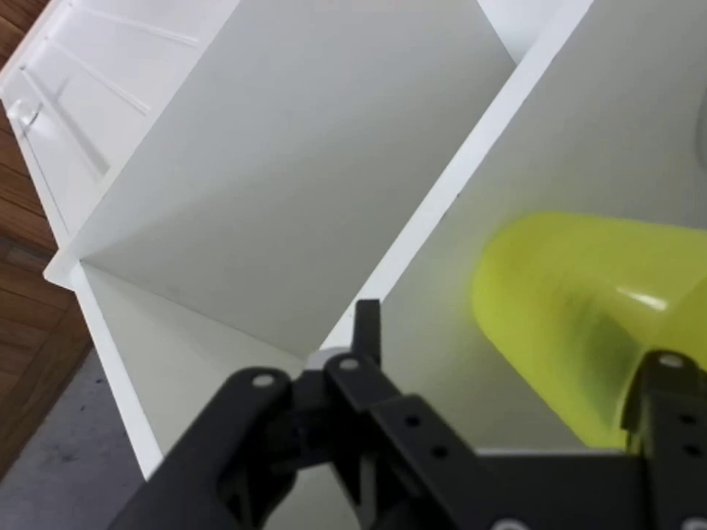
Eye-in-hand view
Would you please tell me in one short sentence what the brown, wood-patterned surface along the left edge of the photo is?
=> It looks like a wooden parquet floor.
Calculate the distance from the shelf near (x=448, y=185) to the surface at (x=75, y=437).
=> Close to 57.6 in.
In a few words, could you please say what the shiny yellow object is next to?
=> Next to a white panel.
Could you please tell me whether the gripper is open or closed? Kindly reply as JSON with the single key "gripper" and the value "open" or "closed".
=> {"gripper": "open"}
